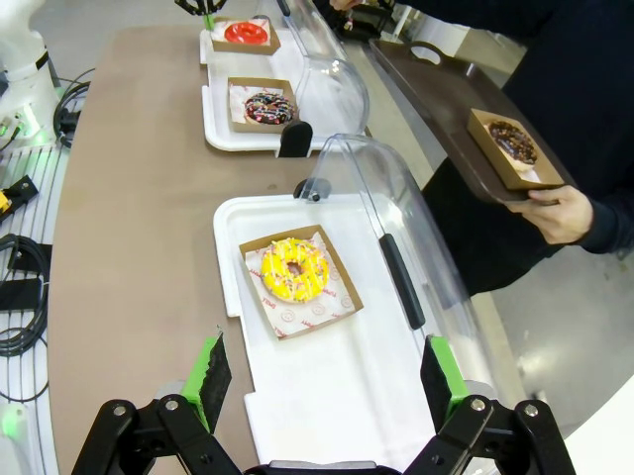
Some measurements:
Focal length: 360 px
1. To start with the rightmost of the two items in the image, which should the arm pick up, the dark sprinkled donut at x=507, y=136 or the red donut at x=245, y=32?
The dark sprinkled donut.
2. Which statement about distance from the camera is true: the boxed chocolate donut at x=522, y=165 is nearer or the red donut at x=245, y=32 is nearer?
The boxed chocolate donut is nearer.
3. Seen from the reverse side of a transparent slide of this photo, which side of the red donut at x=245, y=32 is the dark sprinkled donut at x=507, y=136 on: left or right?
Left.
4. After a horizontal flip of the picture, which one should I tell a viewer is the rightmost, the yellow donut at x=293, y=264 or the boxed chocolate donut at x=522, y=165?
The yellow donut.
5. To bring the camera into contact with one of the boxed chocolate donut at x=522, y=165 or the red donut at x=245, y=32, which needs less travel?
The boxed chocolate donut.
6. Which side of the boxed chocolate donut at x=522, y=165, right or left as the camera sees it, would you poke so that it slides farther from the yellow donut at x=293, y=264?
Left.
